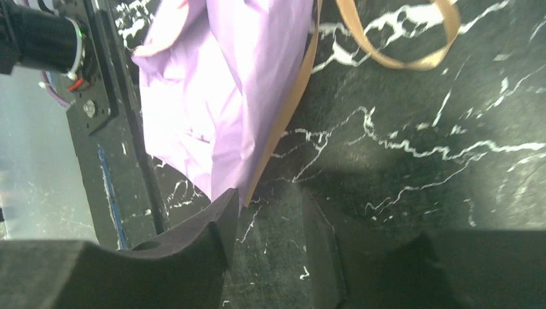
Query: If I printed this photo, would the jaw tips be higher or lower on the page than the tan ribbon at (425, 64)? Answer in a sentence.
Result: The jaw tips are lower in the photo.
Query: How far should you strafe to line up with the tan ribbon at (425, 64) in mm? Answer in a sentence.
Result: The arm's lateral step to align the jaws with the tan ribbon at (425, 64) is 80 millimetres to the right.
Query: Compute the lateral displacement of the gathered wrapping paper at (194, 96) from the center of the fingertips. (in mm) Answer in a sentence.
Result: Relative to the jaws, the side-to-side position of the gathered wrapping paper at (194, 96) is 54 millimetres to the left.
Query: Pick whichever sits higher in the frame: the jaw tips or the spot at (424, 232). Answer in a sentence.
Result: The jaw tips are higher in the frame.
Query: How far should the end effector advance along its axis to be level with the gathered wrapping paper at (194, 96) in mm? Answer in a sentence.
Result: Along the gripper's pointing direction, the gathered wrapping paper at (194, 96) lies ahead of the fingertips by 80 millimetres.
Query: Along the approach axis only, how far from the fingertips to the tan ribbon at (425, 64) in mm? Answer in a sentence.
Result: The along-axis distance from the fingertips to the tan ribbon at (425, 64) works out to 45 millimetres.
